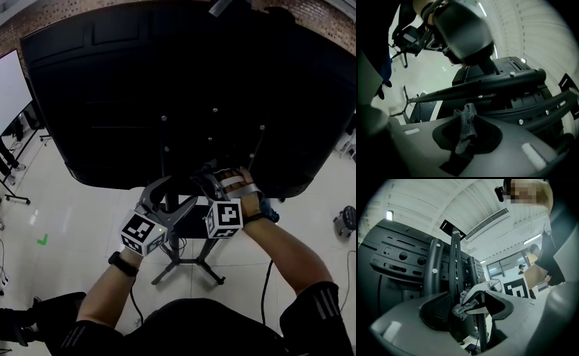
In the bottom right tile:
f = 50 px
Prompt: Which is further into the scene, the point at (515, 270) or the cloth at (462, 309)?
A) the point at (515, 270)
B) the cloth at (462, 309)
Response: A

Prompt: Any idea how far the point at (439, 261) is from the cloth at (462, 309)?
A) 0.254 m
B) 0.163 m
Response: B

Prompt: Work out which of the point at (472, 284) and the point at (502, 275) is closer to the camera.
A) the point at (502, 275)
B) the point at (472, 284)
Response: B

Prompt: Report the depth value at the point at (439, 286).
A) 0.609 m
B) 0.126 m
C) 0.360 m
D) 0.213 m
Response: B

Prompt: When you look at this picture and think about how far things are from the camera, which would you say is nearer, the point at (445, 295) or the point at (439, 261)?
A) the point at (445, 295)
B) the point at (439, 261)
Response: A

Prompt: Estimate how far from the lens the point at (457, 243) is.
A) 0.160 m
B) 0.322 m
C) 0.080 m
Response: B

